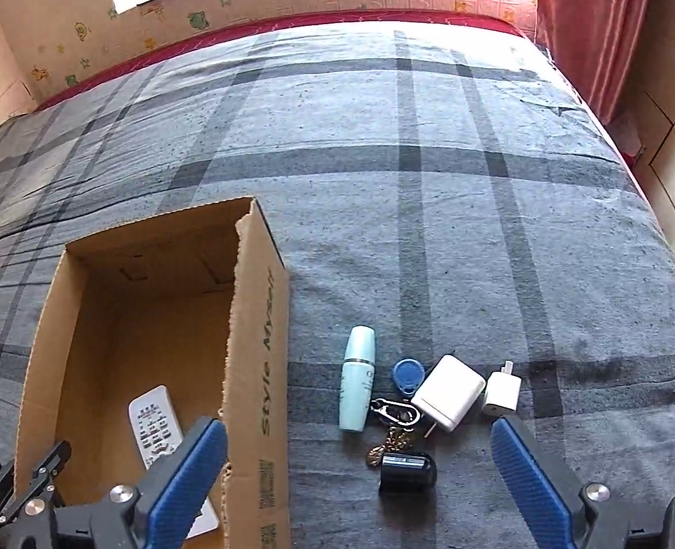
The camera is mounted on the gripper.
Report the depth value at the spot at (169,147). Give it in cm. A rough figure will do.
Approximately 52 cm.
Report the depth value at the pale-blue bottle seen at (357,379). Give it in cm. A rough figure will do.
Approximately 27 cm.
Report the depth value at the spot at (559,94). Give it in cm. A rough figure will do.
Approximately 50 cm.
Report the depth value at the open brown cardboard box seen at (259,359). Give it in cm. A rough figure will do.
Approximately 22 cm.
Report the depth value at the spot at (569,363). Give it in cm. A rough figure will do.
Approximately 26 cm.
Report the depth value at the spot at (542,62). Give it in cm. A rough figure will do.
Approximately 57 cm.
